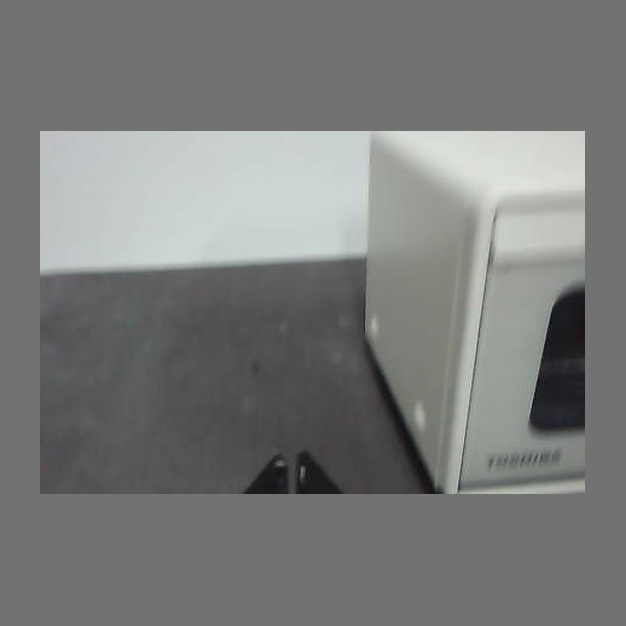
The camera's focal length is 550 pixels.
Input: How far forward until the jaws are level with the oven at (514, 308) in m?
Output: Roughly 0.124 m ahead of the tips.
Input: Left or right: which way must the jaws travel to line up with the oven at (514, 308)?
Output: Looks like right.
